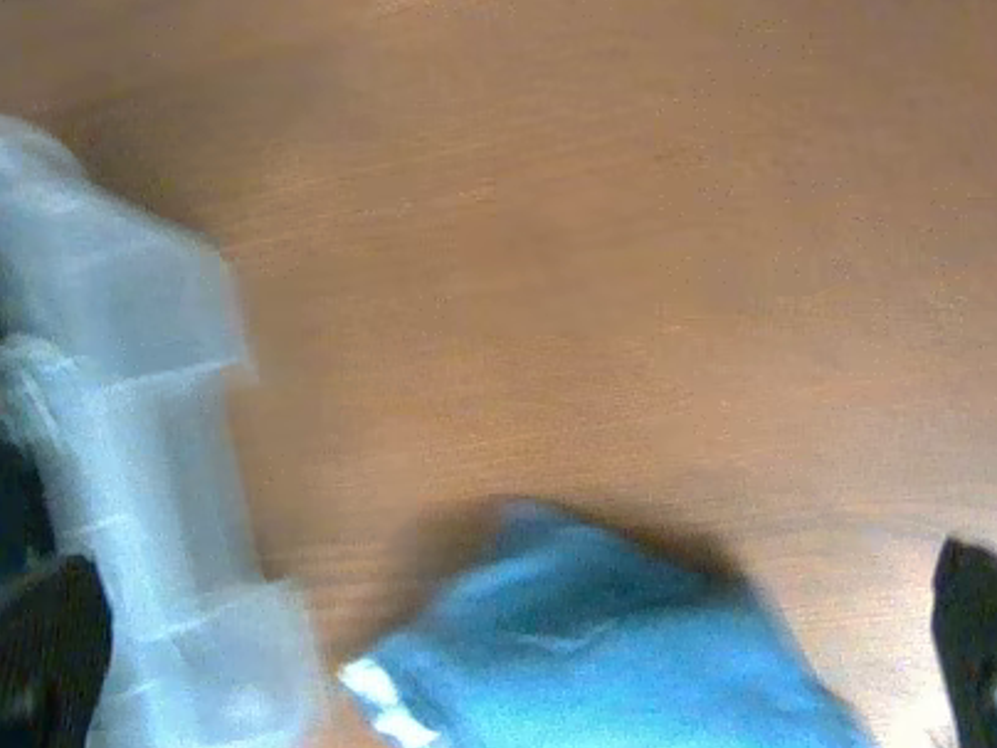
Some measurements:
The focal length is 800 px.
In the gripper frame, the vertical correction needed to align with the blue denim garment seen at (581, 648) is 0.208 meters down.
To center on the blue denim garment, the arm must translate right.
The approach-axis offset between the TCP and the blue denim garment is 0.181 meters.
